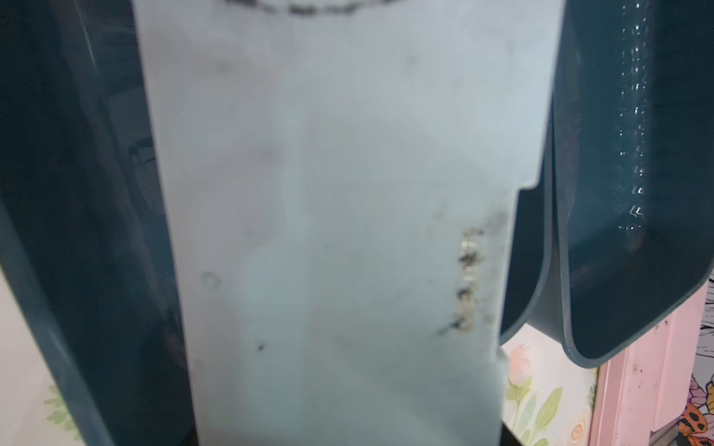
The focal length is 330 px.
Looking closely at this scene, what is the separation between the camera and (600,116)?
0.318 metres

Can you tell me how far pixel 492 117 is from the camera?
56 mm

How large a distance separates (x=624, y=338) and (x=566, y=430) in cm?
19.1

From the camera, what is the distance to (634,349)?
1.197 ft

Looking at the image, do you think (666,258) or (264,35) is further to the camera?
(666,258)

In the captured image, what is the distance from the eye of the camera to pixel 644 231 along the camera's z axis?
0.372 m

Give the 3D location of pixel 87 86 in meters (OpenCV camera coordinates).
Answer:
(-0.124, -0.059, 0.150)

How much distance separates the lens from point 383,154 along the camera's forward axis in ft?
0.188

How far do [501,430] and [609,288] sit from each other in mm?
312

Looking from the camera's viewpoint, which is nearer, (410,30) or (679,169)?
(410,30)

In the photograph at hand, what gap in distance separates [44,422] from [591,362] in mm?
343

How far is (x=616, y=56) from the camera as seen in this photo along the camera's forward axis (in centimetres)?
31.3

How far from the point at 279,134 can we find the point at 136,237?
0.150m

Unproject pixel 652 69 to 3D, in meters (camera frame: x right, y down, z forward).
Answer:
(0.290, -0.141, 0.328)

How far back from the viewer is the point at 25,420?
15.8 cm

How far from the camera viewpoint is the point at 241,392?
0.068 m

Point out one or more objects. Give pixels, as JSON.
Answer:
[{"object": "case", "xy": [340, 197]}]

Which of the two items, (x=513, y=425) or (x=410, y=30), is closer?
(x=410, y=30)
